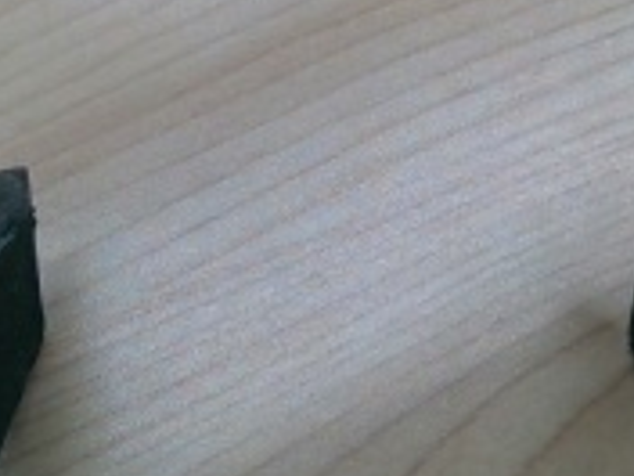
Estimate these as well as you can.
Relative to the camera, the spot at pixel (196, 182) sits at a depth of 11.1cm.
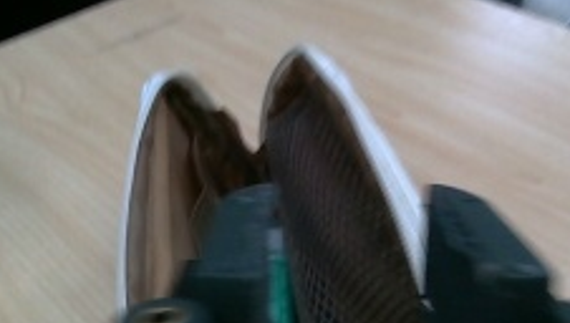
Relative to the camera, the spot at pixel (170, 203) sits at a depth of 18.3cm.
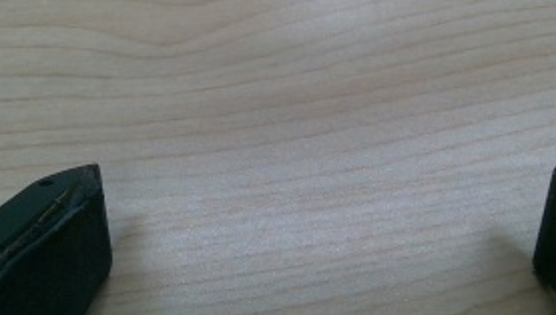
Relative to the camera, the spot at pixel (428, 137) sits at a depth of 10.9cm.
